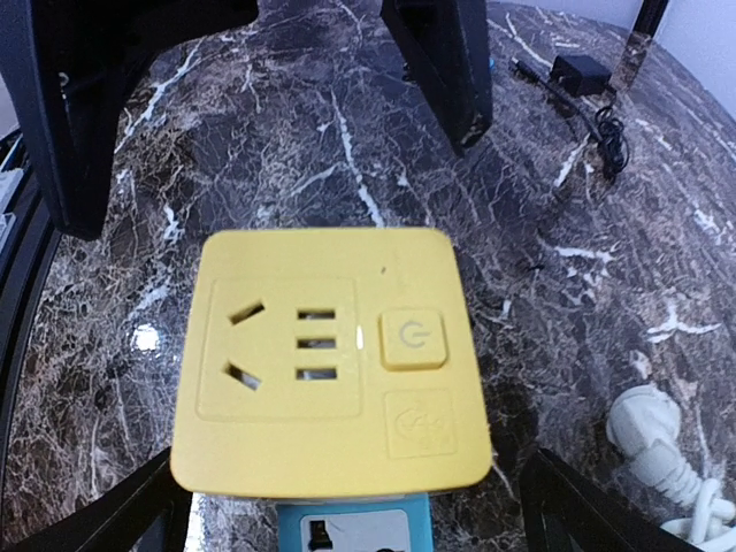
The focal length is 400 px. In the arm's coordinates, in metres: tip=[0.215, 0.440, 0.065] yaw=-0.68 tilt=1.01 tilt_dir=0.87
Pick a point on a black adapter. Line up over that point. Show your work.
Black adapter: pixel (581, 75)
Where the gripper would land: (358, 477)
Gap right in the image ≈ 0.196 m
Gap up in the image ≈ 0.286 m
Image right, in the arm's axes = (cos(yaw), sin(yaw)) = (cos(-0.68), sin(-0.68)) = (0.778, -0.629)
Image up, in the arm's axes = (-sin(yaw), cos(yaw)) = (0.629, 0.778)
Move = gap right × image right + gap up × image up = 0.196 × (0.778, -0.629) + 0.286 × (0.629, 0.778) = (0.332, 0.099) m
Goal = tip + move = (0.215, 0.440) + (0.332, 0.099) = (0.547, 0.539) m
Length of the move = √(0.332² + 0.099²) = 0.346 m
Lined up before moving (within 0.02 m)? 0.346 ≥ 0.02, so no
